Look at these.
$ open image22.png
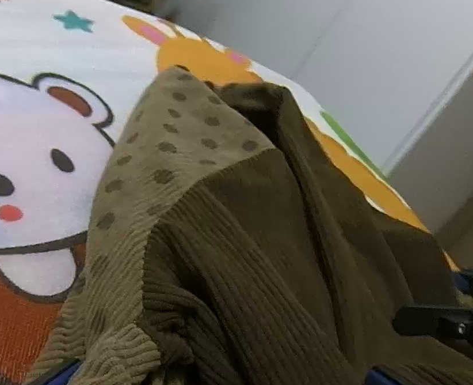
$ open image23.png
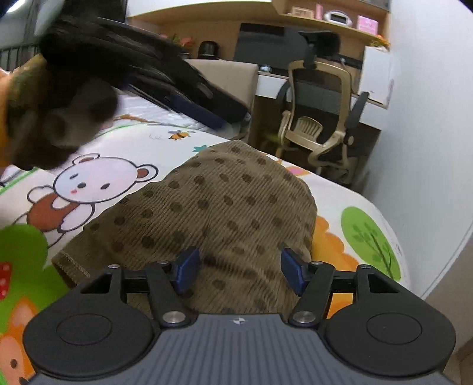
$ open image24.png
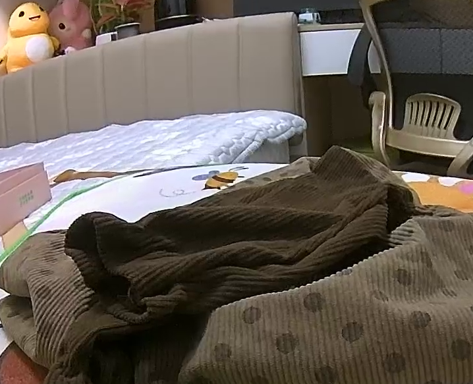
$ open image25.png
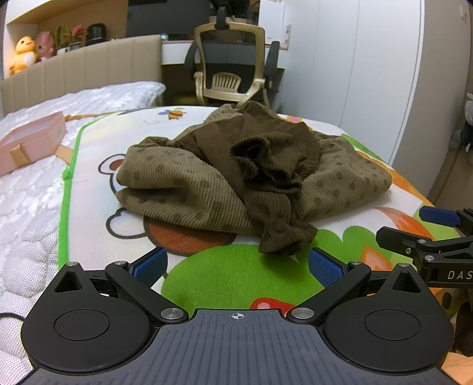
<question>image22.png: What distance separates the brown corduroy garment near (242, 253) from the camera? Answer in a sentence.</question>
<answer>The camera sees the brown corduroy garment near (242, 253) at a depth of 5.8 inches.</answer>
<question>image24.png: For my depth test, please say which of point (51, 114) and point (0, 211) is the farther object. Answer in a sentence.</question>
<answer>Of point (51, 114) and point (0, 211), the more remote from the camera is point (51, 114).</answer>
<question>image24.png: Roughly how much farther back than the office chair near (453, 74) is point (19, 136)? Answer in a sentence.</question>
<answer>Along the viewing axis, point (19, 136) lies beyond the office chair near (453, 74) by 21.9 inches.</answer>
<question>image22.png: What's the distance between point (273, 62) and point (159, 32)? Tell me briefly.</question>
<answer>The straight-line distance between point (273, 62) and point (159, 32) is 29.7 inches.</answer>
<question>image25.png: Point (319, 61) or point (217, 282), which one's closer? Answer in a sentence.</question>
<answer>The nearer to the camera, of point (217, 282) and point (319, 61), is point (217, 282).</answer>
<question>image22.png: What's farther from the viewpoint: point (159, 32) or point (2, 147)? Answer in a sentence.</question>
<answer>Depth comparison of point (159, 32) and point (2, 147): the farther is point (159, 32).</answer>
